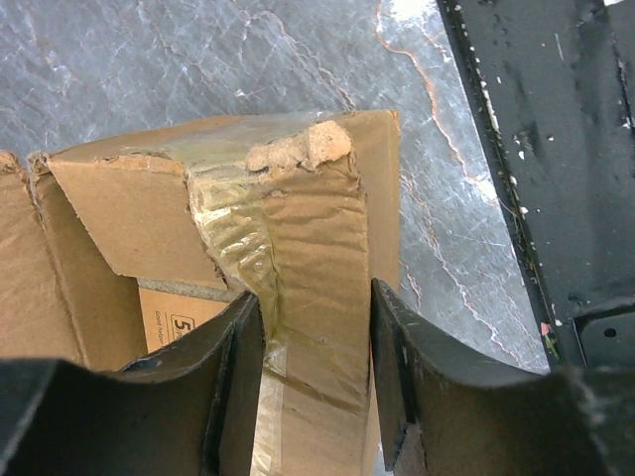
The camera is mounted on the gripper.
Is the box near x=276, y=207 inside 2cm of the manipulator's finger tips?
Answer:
no
